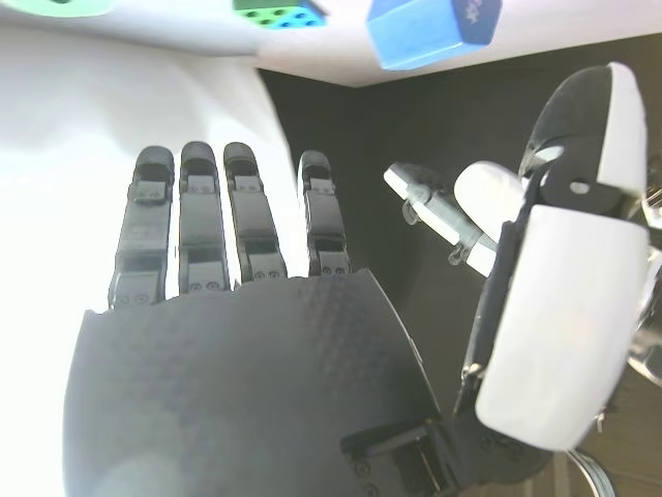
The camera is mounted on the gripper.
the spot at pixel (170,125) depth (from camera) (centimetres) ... 32.2
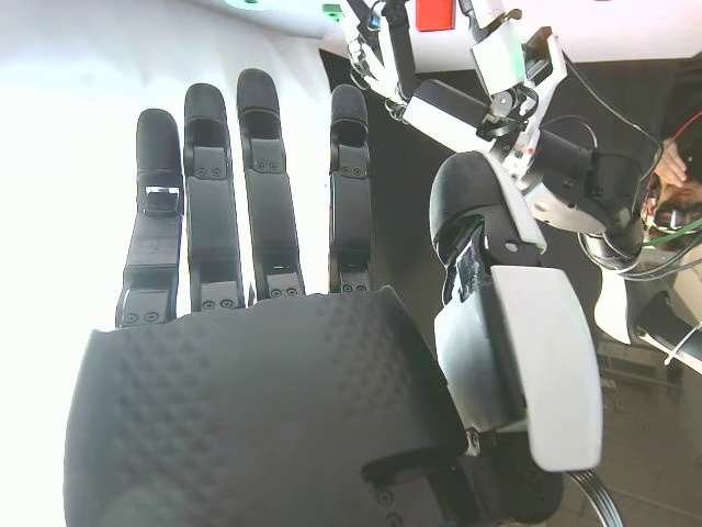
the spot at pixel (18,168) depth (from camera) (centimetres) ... 29.4
